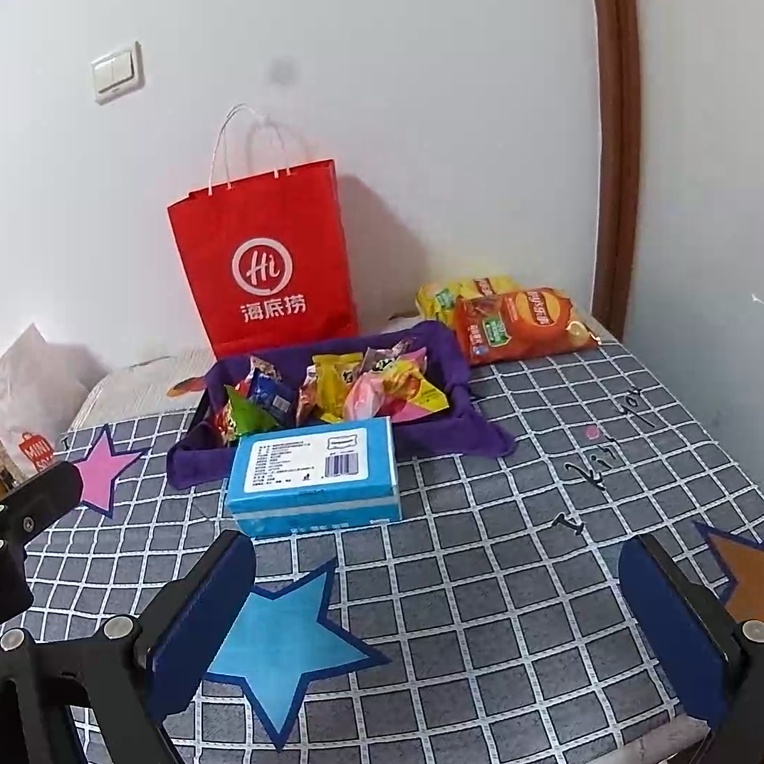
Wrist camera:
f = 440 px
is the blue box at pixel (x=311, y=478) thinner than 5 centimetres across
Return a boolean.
false

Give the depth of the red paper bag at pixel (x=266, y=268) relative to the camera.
about 53.3 centimetres

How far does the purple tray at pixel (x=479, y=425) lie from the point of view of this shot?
about 44.9 centimetres

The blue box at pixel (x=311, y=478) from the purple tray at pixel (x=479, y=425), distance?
about 17.9 centimetres

